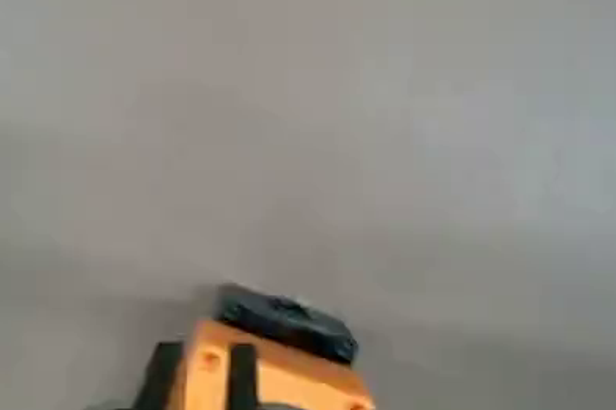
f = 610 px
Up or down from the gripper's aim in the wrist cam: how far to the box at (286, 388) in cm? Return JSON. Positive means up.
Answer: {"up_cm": -5.0}
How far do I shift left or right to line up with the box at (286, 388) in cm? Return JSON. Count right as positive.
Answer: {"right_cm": 2.6}
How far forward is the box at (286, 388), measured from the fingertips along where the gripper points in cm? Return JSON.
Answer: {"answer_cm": 9.4}
